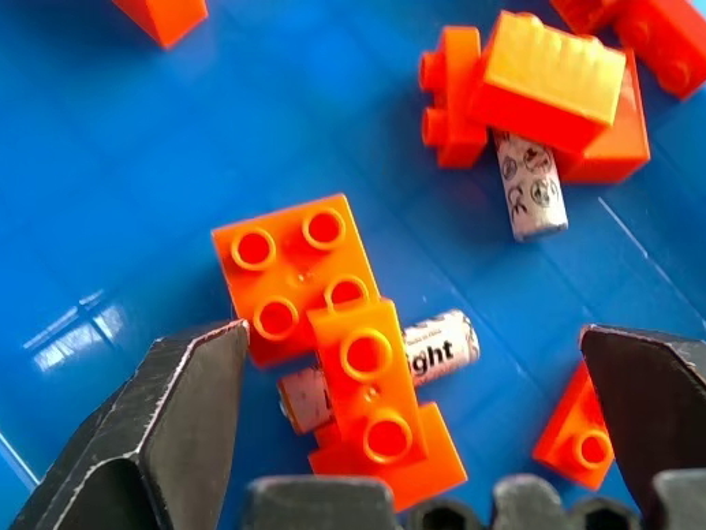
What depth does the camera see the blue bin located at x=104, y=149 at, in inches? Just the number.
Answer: 5.5
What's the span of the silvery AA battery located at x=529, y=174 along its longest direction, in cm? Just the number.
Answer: 2.6
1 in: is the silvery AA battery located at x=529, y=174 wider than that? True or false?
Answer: false
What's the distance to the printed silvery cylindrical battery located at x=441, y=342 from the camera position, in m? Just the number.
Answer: 0.133
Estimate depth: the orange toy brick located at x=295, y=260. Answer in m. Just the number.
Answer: 0.120
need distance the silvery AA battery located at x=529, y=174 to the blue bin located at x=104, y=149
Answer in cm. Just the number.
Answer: 11.2
